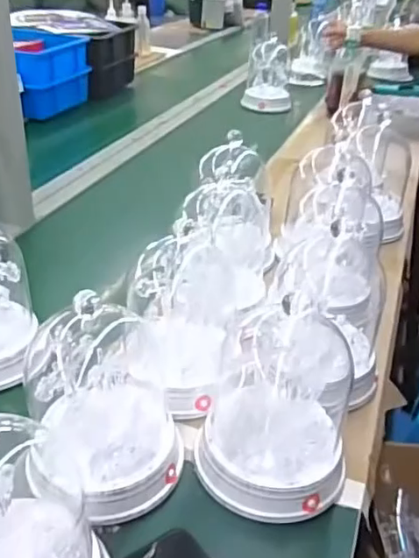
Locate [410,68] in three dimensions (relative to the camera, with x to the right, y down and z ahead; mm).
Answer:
(768, -800, 2280)

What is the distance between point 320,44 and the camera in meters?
2.047

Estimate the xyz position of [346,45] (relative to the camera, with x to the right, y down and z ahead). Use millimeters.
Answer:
(370, -628, 1614)

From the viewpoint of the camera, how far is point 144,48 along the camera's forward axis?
2.145 meters

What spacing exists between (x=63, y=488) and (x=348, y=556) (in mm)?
265

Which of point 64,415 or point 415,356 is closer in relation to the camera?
point 64,415

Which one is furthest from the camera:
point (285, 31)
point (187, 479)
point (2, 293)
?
point (285, 31)

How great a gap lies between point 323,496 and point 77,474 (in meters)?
0.233

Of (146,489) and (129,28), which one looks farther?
(129,28)

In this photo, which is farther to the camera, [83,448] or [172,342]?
[172,342]

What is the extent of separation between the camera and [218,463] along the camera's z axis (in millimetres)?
548

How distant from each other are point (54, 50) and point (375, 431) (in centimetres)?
126.1

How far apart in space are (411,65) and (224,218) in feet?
5.989

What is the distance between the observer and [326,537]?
0.523m

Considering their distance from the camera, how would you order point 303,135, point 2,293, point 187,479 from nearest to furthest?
point 187,479, point 2,293, point 303,135

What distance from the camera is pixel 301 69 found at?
2.055m

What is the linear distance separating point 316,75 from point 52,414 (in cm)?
179.4

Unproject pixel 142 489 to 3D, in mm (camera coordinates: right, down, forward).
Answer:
(-62, 194, 514)

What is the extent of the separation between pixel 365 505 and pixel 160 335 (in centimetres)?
29.0

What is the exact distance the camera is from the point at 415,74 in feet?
7.508

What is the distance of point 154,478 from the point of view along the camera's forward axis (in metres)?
0.524

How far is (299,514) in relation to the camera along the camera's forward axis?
1.712 feet

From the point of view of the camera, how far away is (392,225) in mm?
1027
